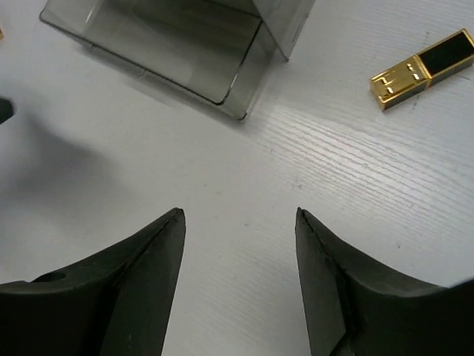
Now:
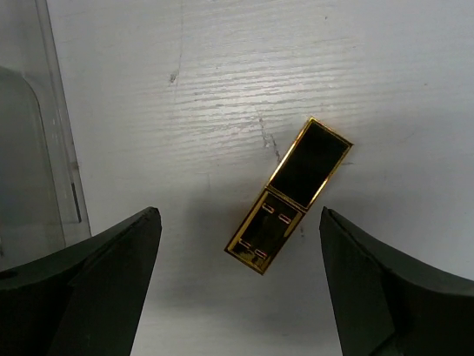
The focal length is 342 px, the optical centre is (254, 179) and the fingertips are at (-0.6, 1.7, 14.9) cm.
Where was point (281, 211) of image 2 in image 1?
[416, 72]
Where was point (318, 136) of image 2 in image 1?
[461, 40]
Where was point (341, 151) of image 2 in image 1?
[471, 53]
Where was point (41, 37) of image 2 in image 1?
out of view
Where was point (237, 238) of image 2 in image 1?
[381, 77]
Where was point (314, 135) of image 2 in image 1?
[459, 39]
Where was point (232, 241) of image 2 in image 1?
[377, 77]
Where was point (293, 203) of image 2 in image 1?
[425, 71]
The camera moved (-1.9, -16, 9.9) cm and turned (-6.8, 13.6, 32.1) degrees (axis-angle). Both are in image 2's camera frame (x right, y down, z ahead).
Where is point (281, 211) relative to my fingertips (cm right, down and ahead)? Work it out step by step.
Match in image 1: (416, 72)
Lens distortion: small
With the camera's turn undone = (416, 72) rotated by (6.8, -13.6, -32.1) degrees = (245, -14)
Disparity in y = -14 - 211 = -225 px
Pixels from centre = -14 - 179 = -193 px
Depth = (focal length × move down - pixels from centre × move ahead) / disparity = (342 × (-16) - (-193) × 9.9) / (-225) = (-5472 - (-1910.7)) / (-225) = -3561.3 / (-225) = 15.8 cm
Right of the camera = (x - centre x) × depth / focal length = (281 - 254) × 15.8 / 342 = 1.2 cm
Down from the camera = (y - centre y) × depth / focal length = (211 - 179) × 15.8 / 342 = 1.5 cm
Offset = (right, down, depth) - fingertips = (1.2, 1.5, 15.8) - (-0.6, 1.7, 14.9) = (1.8, -0.2, 0.9) cm
Is that point where the fingertips would close? maybe
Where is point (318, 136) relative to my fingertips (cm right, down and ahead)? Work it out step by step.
Match in image 1: (461, 40)
Lens distortion: small
With the camera's turn undone = (461, 40) rotated by (6.8, -13.6, -32.1) degrees = (266, -63)
Disparity in y = -63 - 136 = -199 px
Pixels from centre = -63 - 179 = -242 px
Depth = (focal length × move down - pixels from centre × move ahead) / disparity = (342 × (-16) - (-242) × 9.9) / (-199) = (-5472 - (-2395.8)) / (-199) = -3076.2 / (-199) = 15.5 cm
Right of the camera = (x - centre x) × depth / focal length = (318 - 254) × 15.5 / 342 = 2.9 cm
Down from the camera = (y - centre y) × depth / focal length = (136 - 179) × 15.5 / 342 = -1.9 cm
Offset = (right, down, depth) - fingertips = (2.9, -1.9, 15.5) - (-0.6, 1.7, 14.9) = (3.5, -3.6, 0.6) cm
Is that point where the fingertips would close? no
